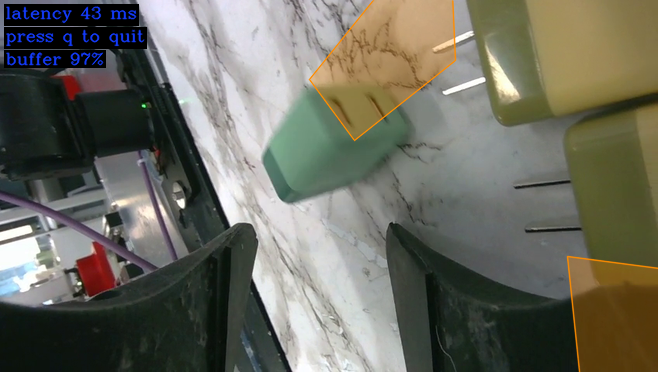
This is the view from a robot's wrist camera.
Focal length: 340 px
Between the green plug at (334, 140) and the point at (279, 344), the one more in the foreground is the green plug at (334, 140).
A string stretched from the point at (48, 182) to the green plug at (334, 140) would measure 214.2 cm.
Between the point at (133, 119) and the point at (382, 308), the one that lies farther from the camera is the point at (133, 119).
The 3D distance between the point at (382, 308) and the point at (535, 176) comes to 10.4 cm.
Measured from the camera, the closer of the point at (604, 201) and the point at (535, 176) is the point at (604, 201).
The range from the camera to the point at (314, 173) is 12.1 cm.
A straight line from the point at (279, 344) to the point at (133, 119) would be 25.3 cm long.
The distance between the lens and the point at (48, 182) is 169.5 cm.
